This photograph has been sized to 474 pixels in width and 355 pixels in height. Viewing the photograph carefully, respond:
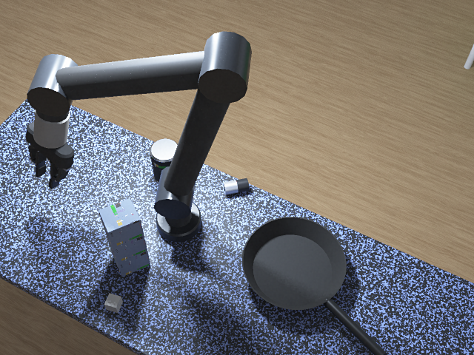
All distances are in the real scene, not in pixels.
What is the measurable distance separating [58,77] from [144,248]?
16.63 inches

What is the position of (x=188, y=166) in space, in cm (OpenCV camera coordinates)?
(-9.9, -2.4, 123.7)

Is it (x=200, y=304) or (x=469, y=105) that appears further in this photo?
(x=469, y=105)

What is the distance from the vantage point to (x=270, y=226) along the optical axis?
4.766ft

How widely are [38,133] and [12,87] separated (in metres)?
1.48

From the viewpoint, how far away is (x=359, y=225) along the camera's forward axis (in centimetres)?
222.4

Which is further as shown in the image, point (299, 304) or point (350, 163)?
point (350, 163)

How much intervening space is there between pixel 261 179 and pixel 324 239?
91.0 cm

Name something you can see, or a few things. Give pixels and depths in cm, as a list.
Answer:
- block [113, 302]: 133.9 cm
- box [125, 237]: 128.2 cm

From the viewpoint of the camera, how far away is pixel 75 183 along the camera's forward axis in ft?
5.11

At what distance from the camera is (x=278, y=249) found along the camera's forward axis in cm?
145.0

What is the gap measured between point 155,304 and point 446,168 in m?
1.47

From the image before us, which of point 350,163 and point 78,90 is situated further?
point 350,163

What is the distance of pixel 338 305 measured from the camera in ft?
4.35

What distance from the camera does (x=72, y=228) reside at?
1481 millimetres

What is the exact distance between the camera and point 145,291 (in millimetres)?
1386

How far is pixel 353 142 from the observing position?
245.0 cm

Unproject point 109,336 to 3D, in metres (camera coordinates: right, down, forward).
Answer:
(-0.281, 0.350, 1.331)
